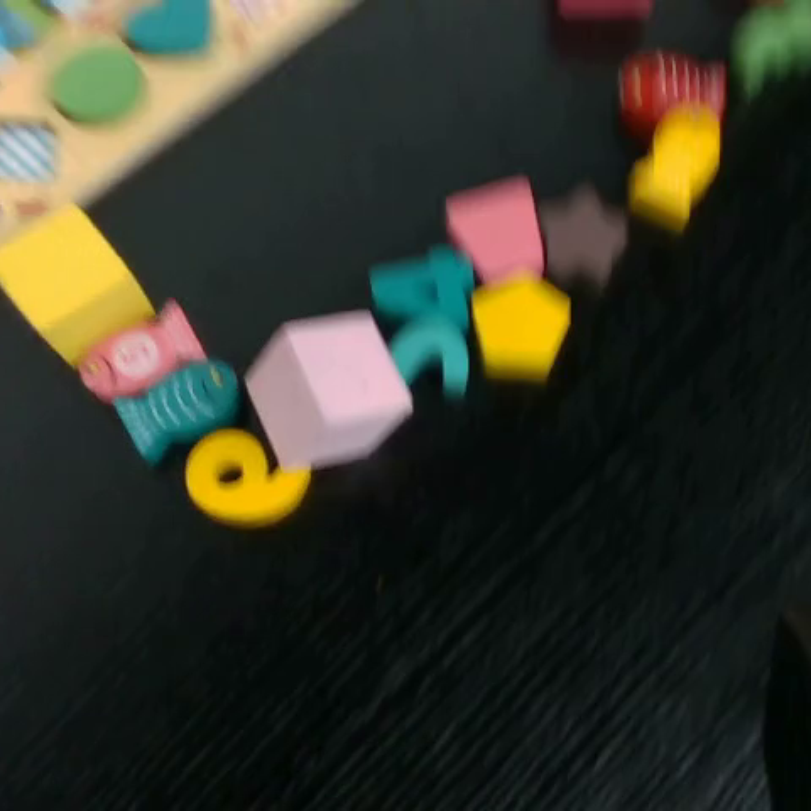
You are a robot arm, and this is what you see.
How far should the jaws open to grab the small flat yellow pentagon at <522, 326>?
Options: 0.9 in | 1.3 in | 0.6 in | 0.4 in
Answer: 1.3 in
